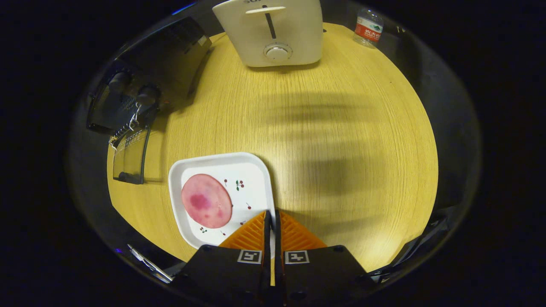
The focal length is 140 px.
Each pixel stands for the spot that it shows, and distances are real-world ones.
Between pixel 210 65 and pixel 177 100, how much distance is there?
0.13 m

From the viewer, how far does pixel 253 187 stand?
14.8 cm

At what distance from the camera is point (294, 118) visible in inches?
6.01

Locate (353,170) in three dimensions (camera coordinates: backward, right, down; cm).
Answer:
(-13.2, 8.3, 1.9)

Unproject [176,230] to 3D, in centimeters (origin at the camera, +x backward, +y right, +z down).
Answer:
(-15.4, -17.9, 15.3)

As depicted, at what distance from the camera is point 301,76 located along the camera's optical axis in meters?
0.17

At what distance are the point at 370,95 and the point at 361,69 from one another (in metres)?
0.08

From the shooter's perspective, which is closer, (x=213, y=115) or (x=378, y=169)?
(x=378, y=169)

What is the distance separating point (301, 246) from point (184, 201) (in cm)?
16.7

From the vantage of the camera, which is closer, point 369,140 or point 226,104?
point 369,140

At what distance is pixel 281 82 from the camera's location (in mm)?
168

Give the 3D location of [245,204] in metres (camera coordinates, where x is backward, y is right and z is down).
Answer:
(-0.145, -0.035, 0.064)

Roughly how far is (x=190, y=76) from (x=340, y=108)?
272mm

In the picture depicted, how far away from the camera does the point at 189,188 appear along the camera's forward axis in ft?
0.51

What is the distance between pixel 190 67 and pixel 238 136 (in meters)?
0.21

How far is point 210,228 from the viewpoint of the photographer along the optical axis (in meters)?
0.14

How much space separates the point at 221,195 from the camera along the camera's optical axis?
0.484ft

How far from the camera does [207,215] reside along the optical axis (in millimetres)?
144

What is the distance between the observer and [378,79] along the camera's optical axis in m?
0.15

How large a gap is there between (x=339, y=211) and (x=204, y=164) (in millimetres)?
171
